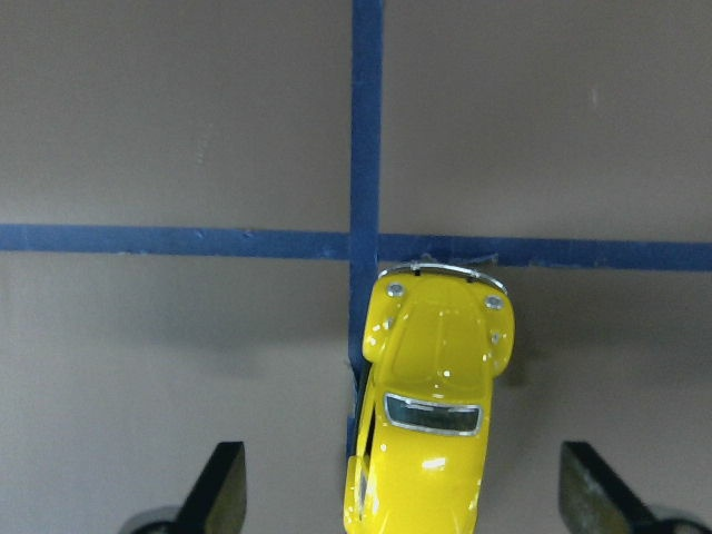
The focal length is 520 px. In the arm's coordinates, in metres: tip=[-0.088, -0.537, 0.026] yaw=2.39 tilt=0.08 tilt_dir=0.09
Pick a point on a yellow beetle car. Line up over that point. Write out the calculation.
Yellow beetle car: pixel (434, 423)
Going straight down, the gripper lands at: (399, 454)
Offset right in the image ≈ 0.010 m
Offset up in the image ≈ 0.012 m
Image right, in the arm's axes = (cos(yaw), sin(yaw)) = (cos(2.39), sin(2.39)) = (-0.731, 0.683)
Image up, in the arm's axes = (-sin(yaw), cos(yaw)) = (-0.683, -0.731)
Move = offset right × image right + offset up × image up = 0.010 × (-0.731, 0.683) + 0.012 × (-0.683, -0.731) = (-0.016, -0.002) m
Goal = tip + move = (-0.088, -0.537) + (-0.016, -0.002) = (-0.104, -0.539) m
Length of the move = √((-0.016)² + (-0.002)²) = 0.016 m
Lined up already (within 0.02 m)? 0.016 < 0.02, so yes
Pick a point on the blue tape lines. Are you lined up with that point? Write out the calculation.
Blue tape lines: pixel (366, 134)
Going straight down, the gripper lands at: (399, 454)
Offset right in the image ≈ -0.011 m
Offset up in the image ≈ 0.099 m
Image right, in the arm's axes = (cos(yaw), sin(yaw)) = (cos(2.39), sin(2.39)) = (-0.731, 0.683)
Image up, in the arm's axes = (-sin(yaw), cos(yaw)) = (-0.683, -0.731)
Move = offset right × image right + offset up × image up = -0.011 × (-0.731, 0.683) + 0.099 × (-0.683, -0.731) = (-0.060, -0.080) m
Goal = tip + move = (-0.088, -0.537) + (-0.060, -0.080) = (-0.148, -0.617) m
Length of the move = √((-0.060)² + (-0.080)²) = 0.100 m
Lined up (within 0.02 m)? 0.100 ≥ 0.02, so no
